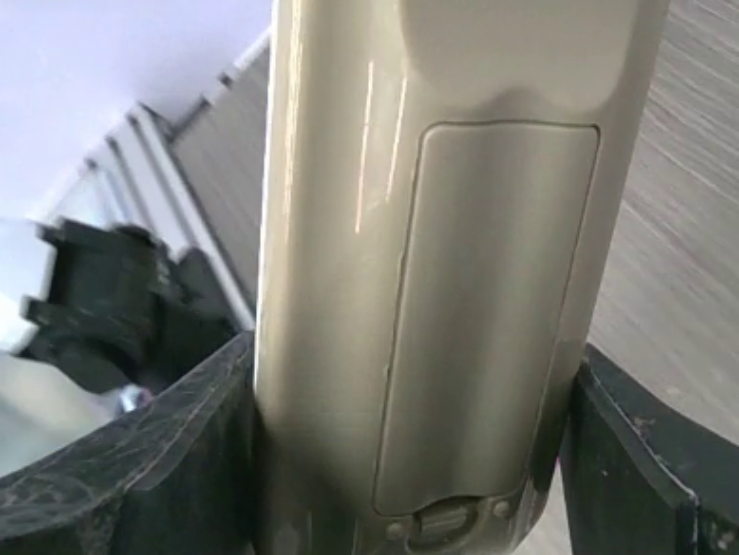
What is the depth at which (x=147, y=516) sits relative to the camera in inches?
3.26

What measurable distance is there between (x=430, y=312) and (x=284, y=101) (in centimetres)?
3.1

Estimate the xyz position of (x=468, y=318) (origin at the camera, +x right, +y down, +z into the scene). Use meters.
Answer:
(0.013, 0.005, 0.105)

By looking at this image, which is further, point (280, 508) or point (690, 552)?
point (280, 508)

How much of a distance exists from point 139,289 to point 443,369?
1.382 ft

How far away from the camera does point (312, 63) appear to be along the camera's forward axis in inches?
3.59

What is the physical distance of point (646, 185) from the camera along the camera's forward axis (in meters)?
0.436

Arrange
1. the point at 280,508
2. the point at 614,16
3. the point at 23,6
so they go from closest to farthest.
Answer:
the point at 614,16 → the point at 280,508 → the point at 23,6

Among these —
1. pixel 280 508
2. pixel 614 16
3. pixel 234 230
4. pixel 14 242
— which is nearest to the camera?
pixel 614 16

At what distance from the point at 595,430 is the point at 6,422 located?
70.9 centimetres

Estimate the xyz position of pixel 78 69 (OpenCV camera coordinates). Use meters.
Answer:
(-0.257, -0.185, 0.747)

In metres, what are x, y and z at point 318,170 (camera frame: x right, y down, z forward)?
(-0.006, -0.013, 0.097)

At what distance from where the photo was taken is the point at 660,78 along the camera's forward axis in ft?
1.493

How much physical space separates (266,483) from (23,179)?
75.6 cm

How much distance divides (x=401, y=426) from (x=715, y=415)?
12.07 inches

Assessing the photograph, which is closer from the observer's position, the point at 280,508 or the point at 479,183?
the point at 479,183

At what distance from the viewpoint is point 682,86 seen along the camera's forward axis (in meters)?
0.444

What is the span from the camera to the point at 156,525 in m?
0.086

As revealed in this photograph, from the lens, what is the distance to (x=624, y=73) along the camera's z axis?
0.317ft

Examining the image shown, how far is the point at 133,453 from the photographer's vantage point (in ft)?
0.304

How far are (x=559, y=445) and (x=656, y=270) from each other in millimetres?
317

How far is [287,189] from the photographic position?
10.0 cm

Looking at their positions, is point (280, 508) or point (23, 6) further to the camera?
point (23, 6)
